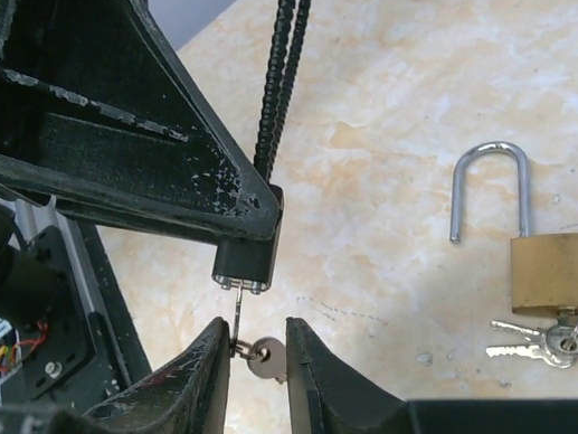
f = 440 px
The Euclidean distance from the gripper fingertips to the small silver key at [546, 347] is 172 mm.
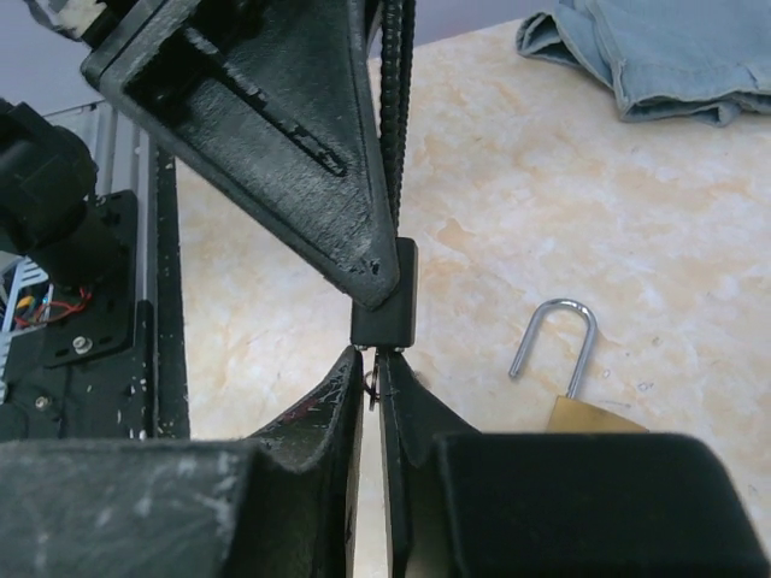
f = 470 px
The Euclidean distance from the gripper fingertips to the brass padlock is 200 mm.
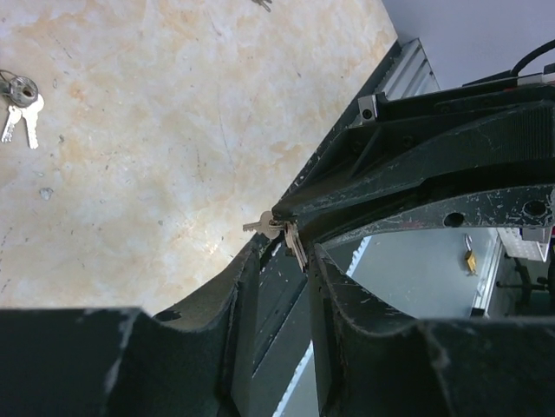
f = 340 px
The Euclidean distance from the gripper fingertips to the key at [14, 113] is 230 mm.
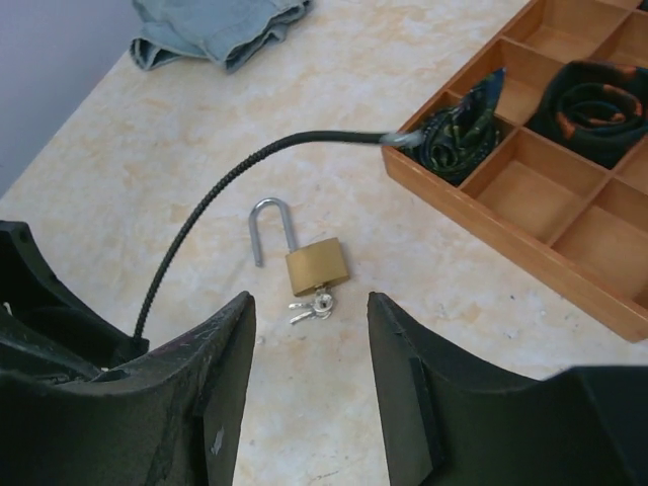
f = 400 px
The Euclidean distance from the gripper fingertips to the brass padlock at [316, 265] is 236 mm.
